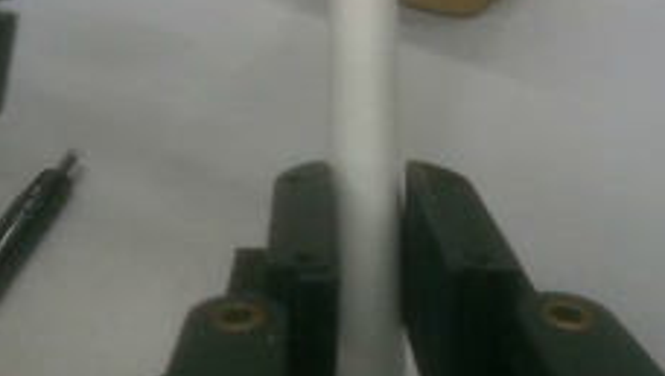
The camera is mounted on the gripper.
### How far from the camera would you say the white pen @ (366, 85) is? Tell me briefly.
From the viewpoint of this photo, the white pen @ (366, 85) is 9.1 centimetres away.

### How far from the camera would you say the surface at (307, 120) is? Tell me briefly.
From the viewpoint of this photo, the surface at (307, 120) is 22.0 centimetres away.

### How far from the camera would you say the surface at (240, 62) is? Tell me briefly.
From the viewpoint of this photo, the surface at (240, 62) is 24.1 centimetres away.

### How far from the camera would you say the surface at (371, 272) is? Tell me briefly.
From the viewpoint of this photo, the surface at (371, 272) is 8.9 centimetres away.

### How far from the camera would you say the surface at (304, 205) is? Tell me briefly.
From the viewpoint of this photo, the surface at (304, 205) is 8.4 centimetres away.

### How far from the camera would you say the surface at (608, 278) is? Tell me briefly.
From the viewpoint of this photo, the surface at (608, 278) is 17.6 centimetres away.

